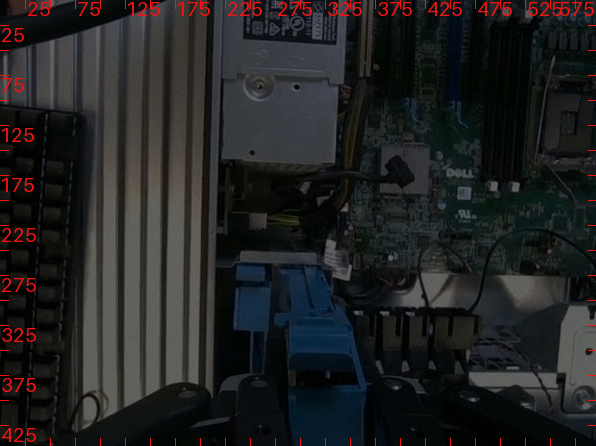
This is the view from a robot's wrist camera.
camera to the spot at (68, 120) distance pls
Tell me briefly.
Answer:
35.6 cm.
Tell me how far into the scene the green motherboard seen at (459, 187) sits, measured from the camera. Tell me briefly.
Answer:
Depth: 40.3 cm.
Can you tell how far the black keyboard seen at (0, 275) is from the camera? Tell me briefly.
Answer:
Roughly 35.5 cm from the viewpoint.
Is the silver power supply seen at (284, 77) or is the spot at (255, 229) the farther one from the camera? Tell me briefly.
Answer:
It would be the spot at (255, 229).
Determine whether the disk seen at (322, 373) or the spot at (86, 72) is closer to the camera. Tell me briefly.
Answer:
The disk seen at (322, 373), it seems.
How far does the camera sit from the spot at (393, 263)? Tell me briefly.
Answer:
It's roughly 40.0 cm from the lens.
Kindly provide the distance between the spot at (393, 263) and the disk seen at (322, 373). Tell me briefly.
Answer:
Best guess: 29.5 cm.
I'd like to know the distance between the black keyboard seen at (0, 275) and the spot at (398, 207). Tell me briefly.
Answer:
My estimate is 35.5 cm.
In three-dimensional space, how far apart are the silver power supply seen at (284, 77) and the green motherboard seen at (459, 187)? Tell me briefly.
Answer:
~23.5 cm
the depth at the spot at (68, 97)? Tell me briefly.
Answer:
Maybe 38.2 cm.
